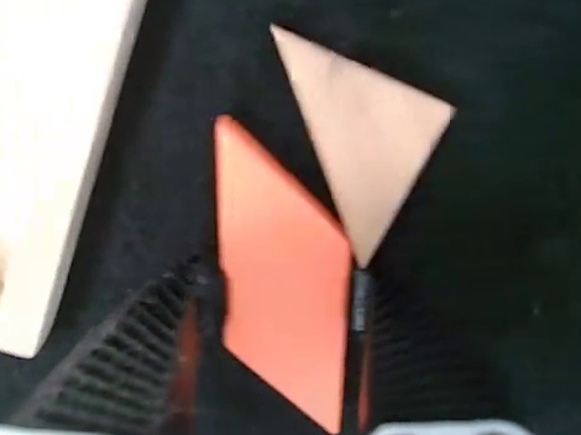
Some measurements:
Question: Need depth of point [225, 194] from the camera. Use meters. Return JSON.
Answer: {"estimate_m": 0.106}

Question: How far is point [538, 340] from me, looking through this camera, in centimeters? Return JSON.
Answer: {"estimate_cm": 12.5}

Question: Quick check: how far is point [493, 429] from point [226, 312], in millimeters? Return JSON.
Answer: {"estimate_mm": 57}

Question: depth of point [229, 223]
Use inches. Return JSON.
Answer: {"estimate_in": 4.3}

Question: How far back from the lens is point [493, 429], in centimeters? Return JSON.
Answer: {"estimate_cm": 8.0}

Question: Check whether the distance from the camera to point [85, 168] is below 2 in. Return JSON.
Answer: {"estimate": false}

